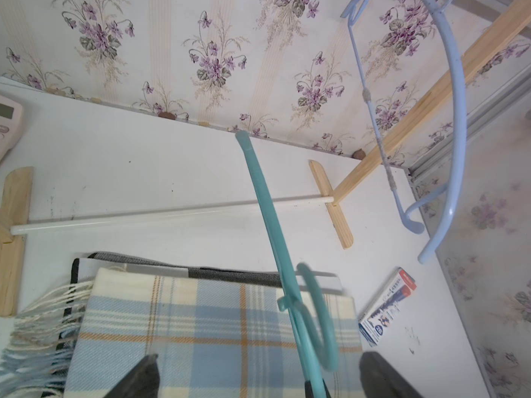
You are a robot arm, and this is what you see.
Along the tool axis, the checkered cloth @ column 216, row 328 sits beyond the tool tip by 211 mm.
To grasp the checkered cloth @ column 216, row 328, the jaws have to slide left.
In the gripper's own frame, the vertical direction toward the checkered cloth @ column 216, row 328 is down.
